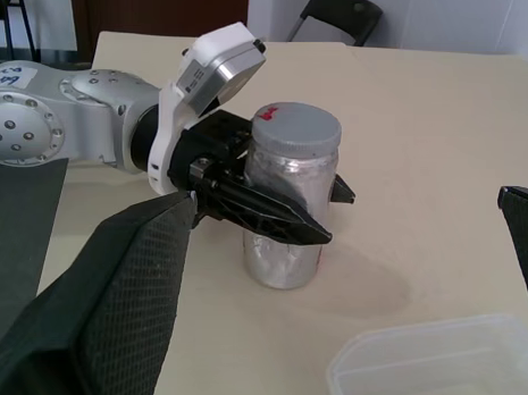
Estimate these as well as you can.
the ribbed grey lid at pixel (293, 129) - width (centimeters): 4.7
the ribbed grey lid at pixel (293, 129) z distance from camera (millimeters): 241
